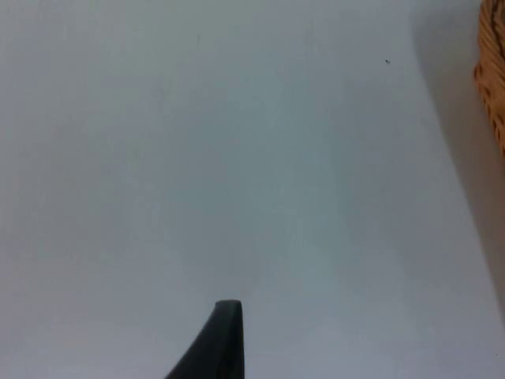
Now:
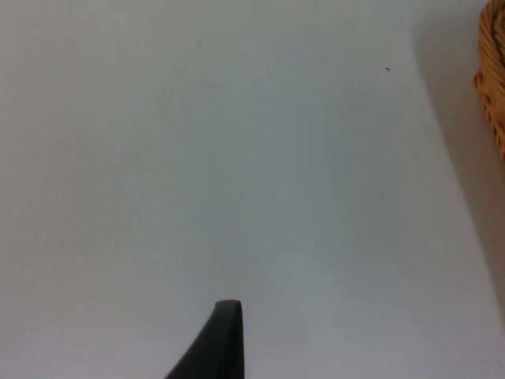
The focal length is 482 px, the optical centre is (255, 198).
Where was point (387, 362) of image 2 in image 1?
[386, 355]
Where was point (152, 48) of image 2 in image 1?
[150, 41]
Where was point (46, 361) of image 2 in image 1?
[44, 354]
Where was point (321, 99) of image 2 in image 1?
[320, 92]
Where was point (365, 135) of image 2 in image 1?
[364, 128]
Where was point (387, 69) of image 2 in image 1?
[387, 61]
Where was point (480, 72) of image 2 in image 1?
[479, 64]
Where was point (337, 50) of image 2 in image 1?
[336, 43]
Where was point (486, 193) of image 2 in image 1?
[485, 187]
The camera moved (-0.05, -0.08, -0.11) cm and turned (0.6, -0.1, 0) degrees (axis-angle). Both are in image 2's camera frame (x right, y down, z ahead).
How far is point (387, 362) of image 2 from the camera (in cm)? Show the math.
Same point in image 1: (386, 355)
Lens distortion: small
Without the rotation = (386, 355) rotated by (-0.6, 0.1, 0) degrees = (387, 361)
Shift in y = 361 - 362 = -1 px, too small to triangulate
Depth by eye: about 34.5 cm
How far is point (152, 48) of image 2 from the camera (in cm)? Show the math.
Same point in image 1: (150, 41)
Lens distortion: small
Without the rotation = (150, 41) rotated by (-0.6, 0.1, 0) degrees = (151, 47)
Shift in x = 151 - 152 = -1 px, too small to triangulate
Depth by eye: about 39.4 cm
